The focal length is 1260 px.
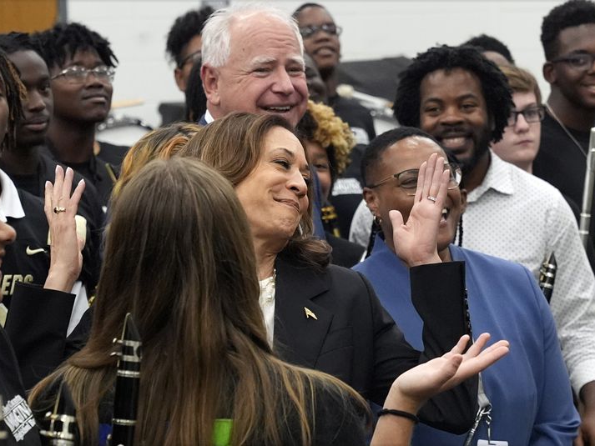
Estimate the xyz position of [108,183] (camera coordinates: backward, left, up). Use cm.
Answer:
(-586, 88, 18)

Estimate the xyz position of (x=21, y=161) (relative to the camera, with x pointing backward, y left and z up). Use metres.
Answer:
(-5.07, 1.12, 0.25)

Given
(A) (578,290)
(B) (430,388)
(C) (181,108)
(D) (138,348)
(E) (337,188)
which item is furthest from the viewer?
(C) (181,108)

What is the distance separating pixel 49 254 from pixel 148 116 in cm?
584

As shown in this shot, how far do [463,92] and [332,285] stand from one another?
198 centimetres

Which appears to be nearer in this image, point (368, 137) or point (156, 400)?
point (156, 400)

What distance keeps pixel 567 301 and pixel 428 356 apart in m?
1.50

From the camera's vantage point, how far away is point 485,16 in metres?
10.2

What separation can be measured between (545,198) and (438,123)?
577 millimetres

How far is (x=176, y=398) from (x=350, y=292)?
0.99 meters

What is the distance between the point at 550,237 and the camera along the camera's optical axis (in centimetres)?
483

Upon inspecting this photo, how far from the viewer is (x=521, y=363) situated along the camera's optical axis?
385 centimetres

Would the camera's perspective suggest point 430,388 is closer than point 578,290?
Yes

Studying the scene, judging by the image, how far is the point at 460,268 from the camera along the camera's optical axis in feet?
11.3

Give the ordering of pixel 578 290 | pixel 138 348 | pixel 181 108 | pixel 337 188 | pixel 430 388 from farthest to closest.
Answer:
pixel 181 108 → pixel 337 188 → pixel 578 290 → pixel 430 388 → pixel 138 348

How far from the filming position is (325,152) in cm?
573

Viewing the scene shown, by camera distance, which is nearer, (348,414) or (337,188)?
(348,414)

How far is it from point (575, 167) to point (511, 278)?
2308mm

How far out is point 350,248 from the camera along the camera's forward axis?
514cm

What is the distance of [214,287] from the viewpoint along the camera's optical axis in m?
2.60

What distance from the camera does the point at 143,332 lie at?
2630 mm

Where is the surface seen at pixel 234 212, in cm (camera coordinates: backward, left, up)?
(-263, 13, 2)

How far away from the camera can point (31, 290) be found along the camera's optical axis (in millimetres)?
3562
